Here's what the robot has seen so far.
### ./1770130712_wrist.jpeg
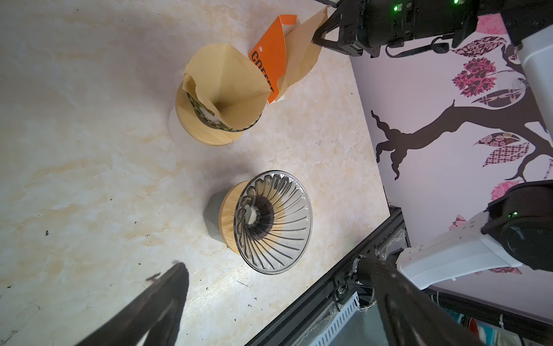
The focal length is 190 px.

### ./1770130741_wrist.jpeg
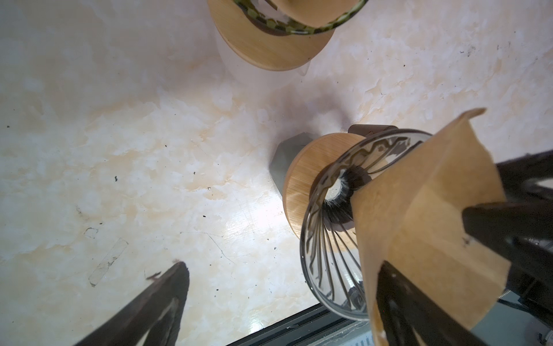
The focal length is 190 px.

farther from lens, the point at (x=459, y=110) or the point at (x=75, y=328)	the point at (x=459, y=110)
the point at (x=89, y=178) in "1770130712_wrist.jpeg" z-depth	10 inches
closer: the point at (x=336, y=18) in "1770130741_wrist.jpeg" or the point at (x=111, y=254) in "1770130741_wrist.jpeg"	the point at (x=336, y=18) in "1770130741_wrist.jpeg"
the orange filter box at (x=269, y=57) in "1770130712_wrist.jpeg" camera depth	16 inches
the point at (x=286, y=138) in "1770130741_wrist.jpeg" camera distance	10 inches
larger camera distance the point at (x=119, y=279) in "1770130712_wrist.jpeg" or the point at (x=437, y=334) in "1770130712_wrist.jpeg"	the point at (x=119, y=279) in "1770130712_wrist.jpeg"
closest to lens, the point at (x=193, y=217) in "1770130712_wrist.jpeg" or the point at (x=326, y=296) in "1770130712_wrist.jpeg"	the point at (x=193, y=217) in "1770130712_wrist.jpeg"
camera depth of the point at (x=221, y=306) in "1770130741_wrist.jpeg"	11 inches
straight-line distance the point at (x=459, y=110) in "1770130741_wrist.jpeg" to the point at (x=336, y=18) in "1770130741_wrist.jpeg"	13 inches
